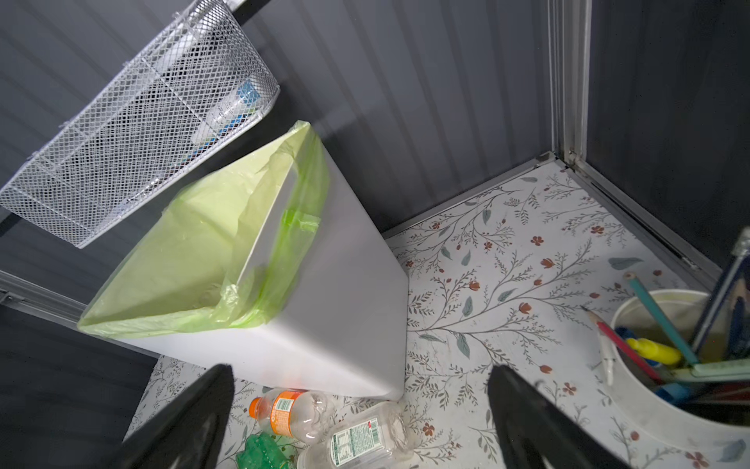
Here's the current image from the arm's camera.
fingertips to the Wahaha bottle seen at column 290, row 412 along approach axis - 0.17 m
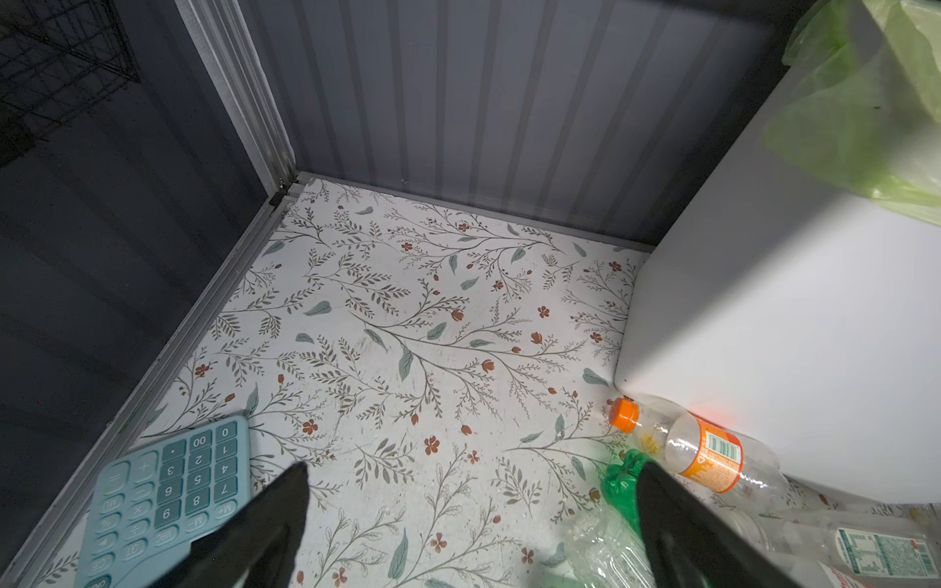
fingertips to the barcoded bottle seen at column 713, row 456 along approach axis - 0.15 m
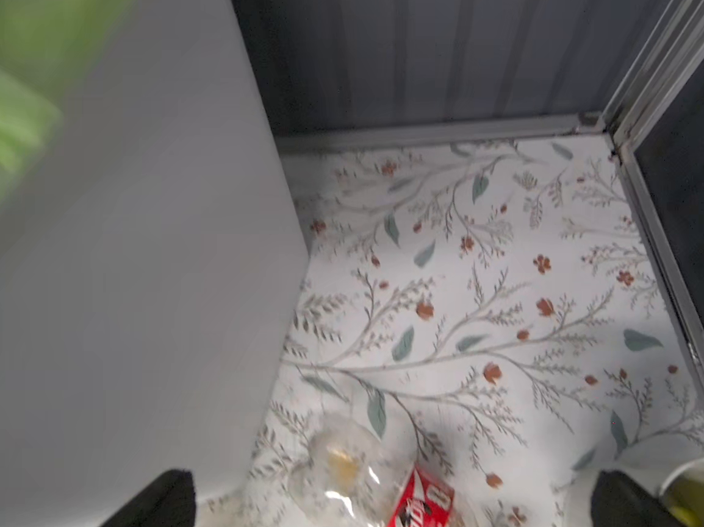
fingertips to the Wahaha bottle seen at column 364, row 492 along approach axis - 0.14 m
